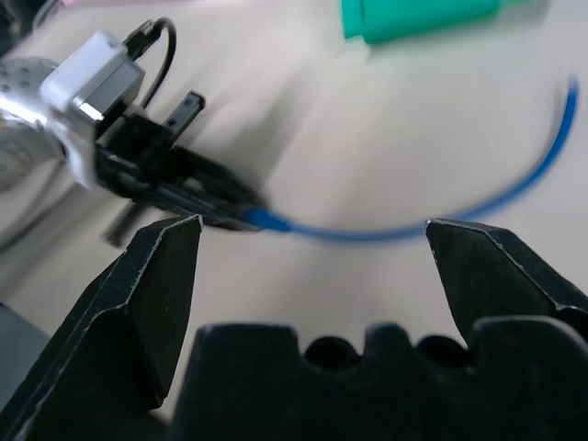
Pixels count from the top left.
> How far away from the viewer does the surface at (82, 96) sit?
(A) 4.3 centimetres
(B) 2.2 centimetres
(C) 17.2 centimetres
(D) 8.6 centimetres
C
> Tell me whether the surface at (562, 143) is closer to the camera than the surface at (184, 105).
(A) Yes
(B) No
A
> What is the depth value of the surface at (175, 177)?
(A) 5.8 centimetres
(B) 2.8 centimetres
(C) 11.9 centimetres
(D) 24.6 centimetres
D
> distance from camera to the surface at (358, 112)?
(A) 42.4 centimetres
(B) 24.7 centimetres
B
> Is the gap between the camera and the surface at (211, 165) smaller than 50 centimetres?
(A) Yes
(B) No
A
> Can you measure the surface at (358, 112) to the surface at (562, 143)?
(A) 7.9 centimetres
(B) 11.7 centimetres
B
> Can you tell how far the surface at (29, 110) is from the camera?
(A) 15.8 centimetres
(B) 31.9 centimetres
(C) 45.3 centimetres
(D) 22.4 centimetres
D
